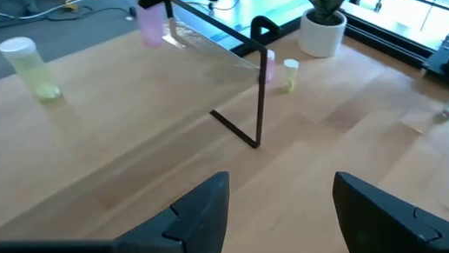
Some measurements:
The distance between the camera and the white-topped bottle near (x=19, y=49) comes out to 26.2 cm.
A gripper closing on the white-topped bottle near (x=19, y=49) needs an opening of about 2.6 cm.
